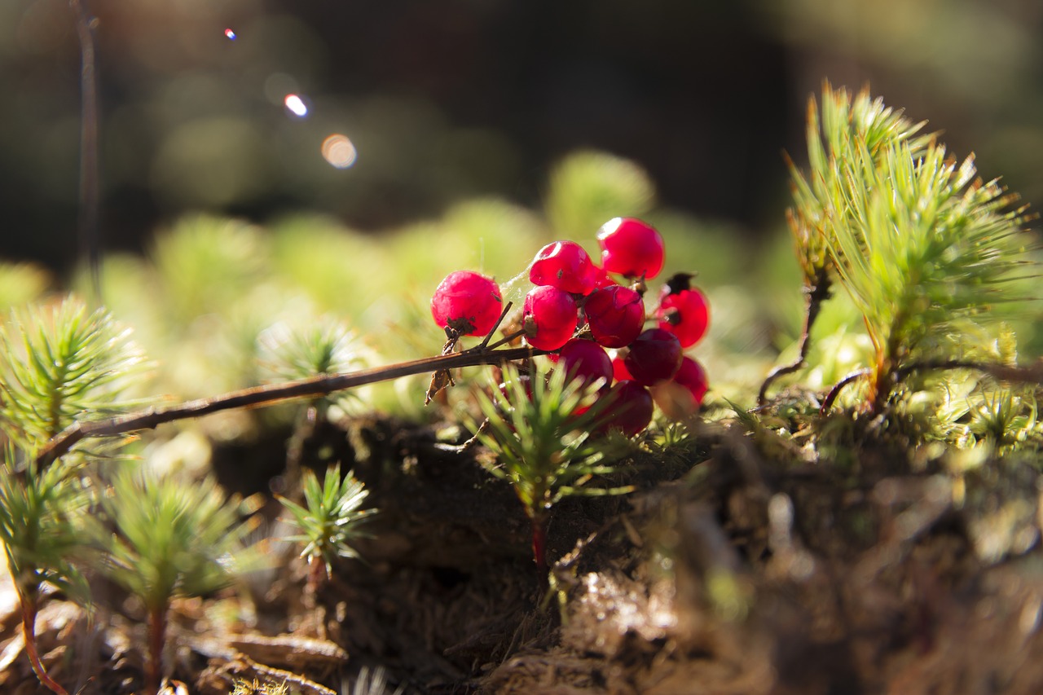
The camera sees the stem of berry cluster seen at (275, 394) at a depth of 0.100 m.
Lengthwise, the stem of berry cluster seen at (275, 394) comes in at around 0.055 m.
From the image, the width of the stem of berry cluster seen at (275, 394) is estimated at 0.002 m.
The true length of the cluster of red berries seen at (600, 319), not its pixel size, is 0.030 m.
The depth of the cluster of red berries seen at (600, 319) is 0.104 m.
